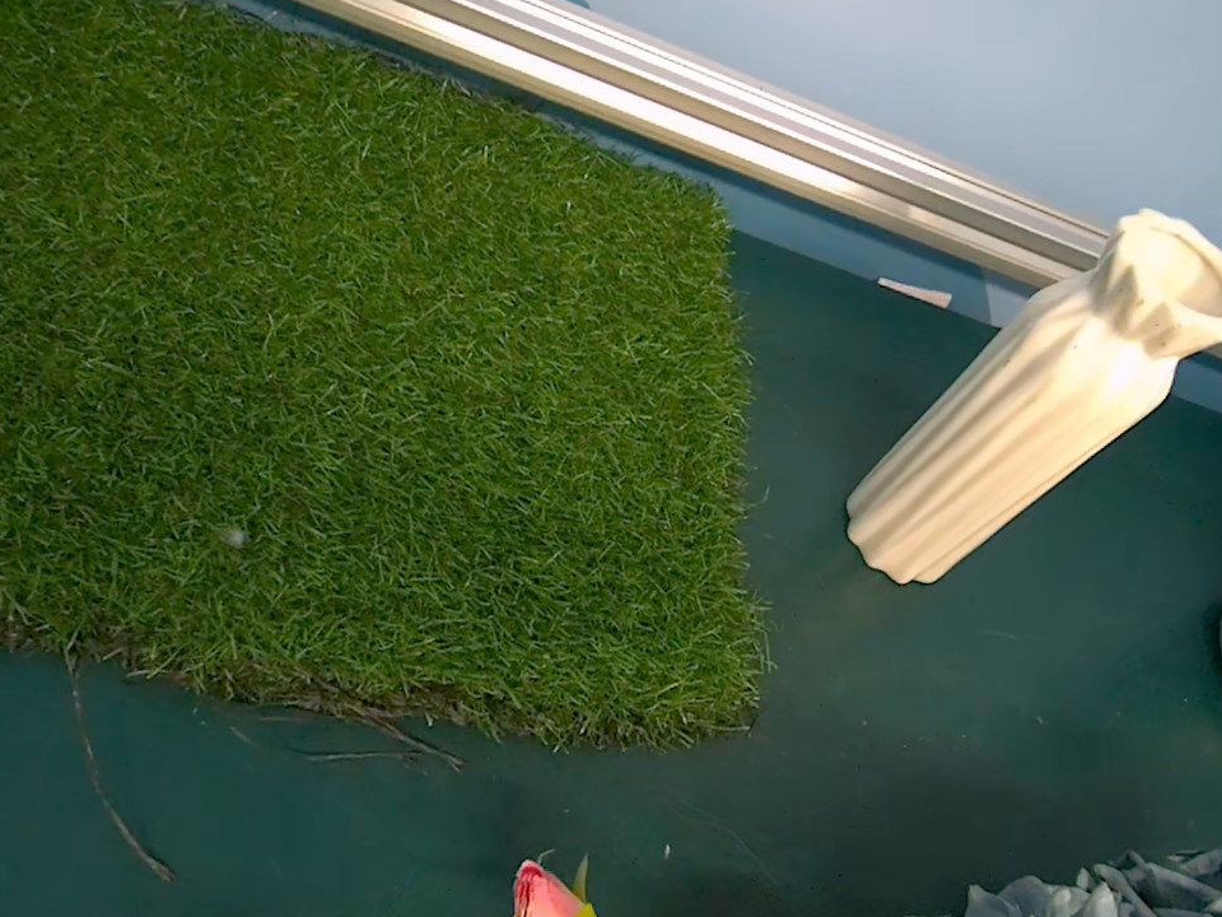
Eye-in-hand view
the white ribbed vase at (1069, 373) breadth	5.2 cm
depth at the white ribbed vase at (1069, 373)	29.0 cm
